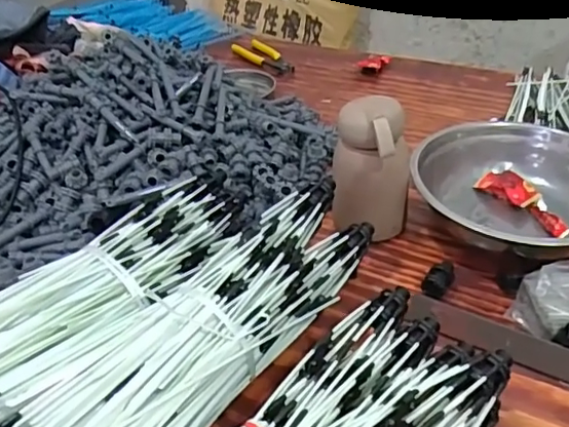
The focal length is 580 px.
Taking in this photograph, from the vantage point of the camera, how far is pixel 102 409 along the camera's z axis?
0.366 metres

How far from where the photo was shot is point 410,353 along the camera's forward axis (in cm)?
41.6

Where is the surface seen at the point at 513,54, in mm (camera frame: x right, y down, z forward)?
(743, -516, 1883)

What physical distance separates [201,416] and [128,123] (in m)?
0.437

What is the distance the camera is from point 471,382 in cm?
37.5

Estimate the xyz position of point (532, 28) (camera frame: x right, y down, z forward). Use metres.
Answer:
(0.777, -0.580, 1.813)

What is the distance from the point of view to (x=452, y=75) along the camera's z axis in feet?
3.329

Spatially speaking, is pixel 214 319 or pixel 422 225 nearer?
pixel 214 319

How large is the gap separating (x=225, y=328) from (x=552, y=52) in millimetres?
1740

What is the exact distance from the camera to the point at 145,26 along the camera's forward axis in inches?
50.40

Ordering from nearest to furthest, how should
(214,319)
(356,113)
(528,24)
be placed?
(214,319), (356,113), (528,24)

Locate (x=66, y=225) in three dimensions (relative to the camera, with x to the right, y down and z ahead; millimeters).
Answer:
(-240, 13, 636)

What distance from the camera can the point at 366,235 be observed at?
0.510 m

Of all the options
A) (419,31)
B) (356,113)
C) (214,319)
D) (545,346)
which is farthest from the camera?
(419,31)

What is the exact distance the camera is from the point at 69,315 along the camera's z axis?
0.457 meters

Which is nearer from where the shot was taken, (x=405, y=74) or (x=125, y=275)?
(x=125, y=275)

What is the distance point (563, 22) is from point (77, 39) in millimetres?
1442

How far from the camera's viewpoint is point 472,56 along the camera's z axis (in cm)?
196.3

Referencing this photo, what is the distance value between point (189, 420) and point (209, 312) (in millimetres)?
74

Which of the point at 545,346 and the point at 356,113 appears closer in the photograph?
the point at 545,346

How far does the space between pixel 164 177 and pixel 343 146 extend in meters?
0.209

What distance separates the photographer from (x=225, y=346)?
0.410m

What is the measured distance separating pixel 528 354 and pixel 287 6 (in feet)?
5.785
